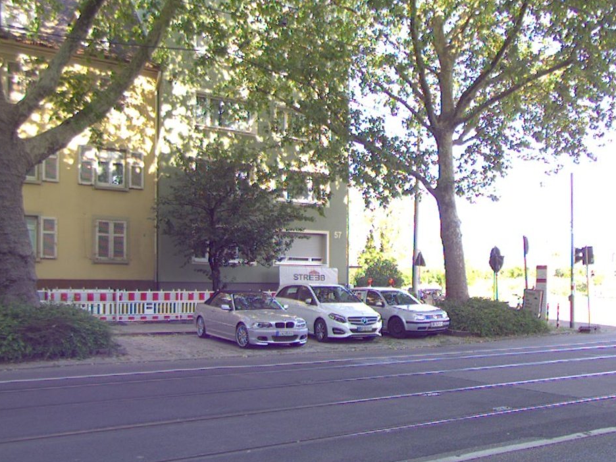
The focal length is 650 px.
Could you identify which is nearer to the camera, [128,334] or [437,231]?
[128,334]

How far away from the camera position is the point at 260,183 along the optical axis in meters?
30.6

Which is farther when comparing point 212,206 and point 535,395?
point 212,206

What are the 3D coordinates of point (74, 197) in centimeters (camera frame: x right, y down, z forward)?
(-944, -130, 2652)

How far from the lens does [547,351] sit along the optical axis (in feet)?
43.4

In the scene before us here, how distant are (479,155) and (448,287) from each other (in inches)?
289

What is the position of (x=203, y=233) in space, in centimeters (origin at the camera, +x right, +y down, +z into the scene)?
(-398, 13, 2497)

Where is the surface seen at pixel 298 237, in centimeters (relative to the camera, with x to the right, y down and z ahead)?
(-46, 32, 3188)

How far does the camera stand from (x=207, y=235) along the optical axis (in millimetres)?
24030

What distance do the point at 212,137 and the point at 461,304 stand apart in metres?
14.1

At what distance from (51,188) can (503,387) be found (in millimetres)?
22077

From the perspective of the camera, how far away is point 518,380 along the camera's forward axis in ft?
30.5

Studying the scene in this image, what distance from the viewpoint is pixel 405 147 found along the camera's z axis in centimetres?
2103

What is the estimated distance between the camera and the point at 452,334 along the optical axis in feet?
61.9

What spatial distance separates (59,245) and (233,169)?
24.9ft

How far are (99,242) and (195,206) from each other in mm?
4325

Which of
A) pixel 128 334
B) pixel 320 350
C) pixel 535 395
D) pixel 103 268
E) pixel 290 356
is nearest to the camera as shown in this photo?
pixel 535 395

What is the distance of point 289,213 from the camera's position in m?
26.5

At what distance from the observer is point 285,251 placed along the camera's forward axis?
103ft

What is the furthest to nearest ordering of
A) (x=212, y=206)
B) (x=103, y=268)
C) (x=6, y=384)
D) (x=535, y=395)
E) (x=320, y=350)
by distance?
1. (x=103, y=268)
2. (x=212, y=206)
3. (x=320, y=350)
4. (x=6, y=384)
5. (x=535, y=395)

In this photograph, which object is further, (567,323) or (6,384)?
(567,323)

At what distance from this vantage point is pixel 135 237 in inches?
1092

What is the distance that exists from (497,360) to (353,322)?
603 cm
